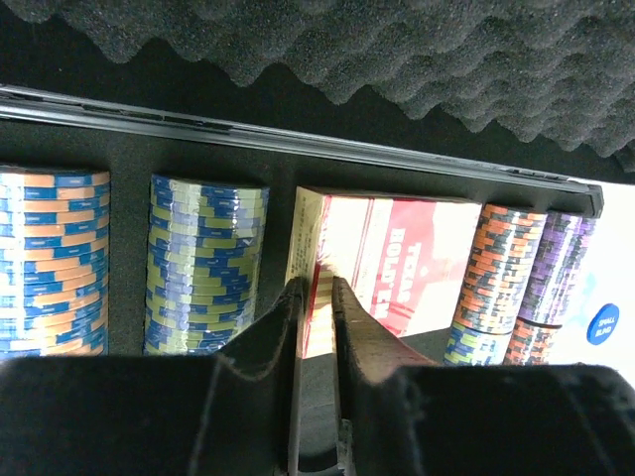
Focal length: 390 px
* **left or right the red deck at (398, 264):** right
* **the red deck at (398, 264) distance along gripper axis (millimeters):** 17
